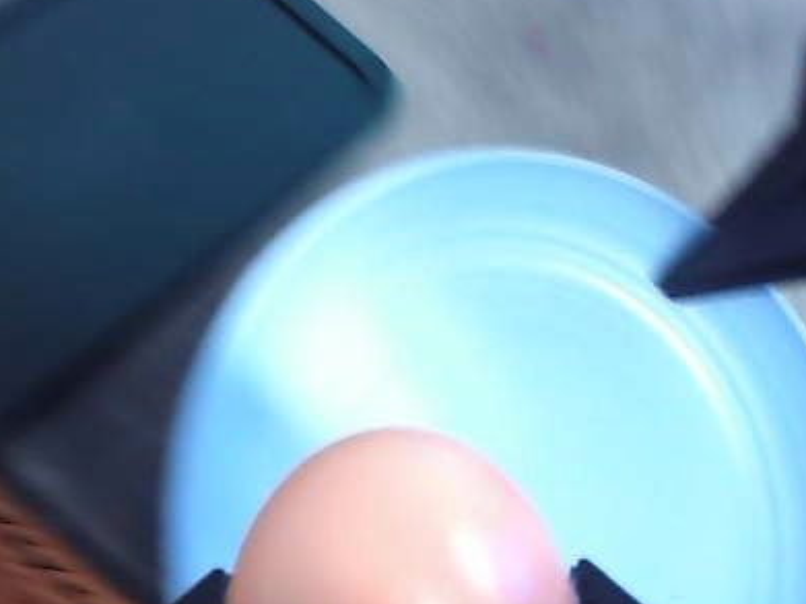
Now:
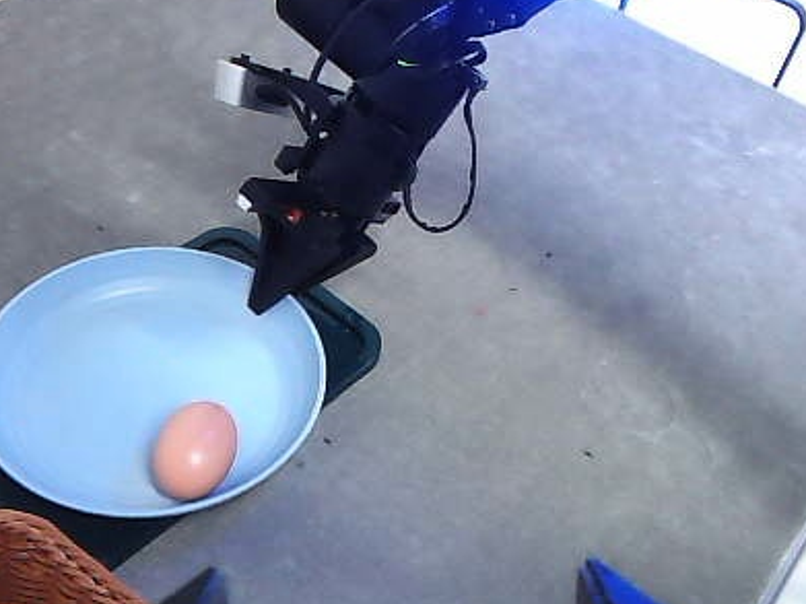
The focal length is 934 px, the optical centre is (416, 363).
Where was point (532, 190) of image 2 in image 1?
out of view
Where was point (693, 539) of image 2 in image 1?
out of view
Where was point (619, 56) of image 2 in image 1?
out of view
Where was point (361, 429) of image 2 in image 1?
hidden
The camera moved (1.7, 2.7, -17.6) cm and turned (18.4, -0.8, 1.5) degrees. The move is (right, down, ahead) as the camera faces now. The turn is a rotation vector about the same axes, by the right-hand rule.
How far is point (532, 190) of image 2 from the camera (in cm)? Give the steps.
Match in image 1: out of view, so can't triangulate
Estimated depth ≈ 78.2 cm
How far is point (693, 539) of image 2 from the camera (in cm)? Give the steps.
Match in image 1: out of view, so can't triangulate
Estimated depth ≈ 57.4 cm
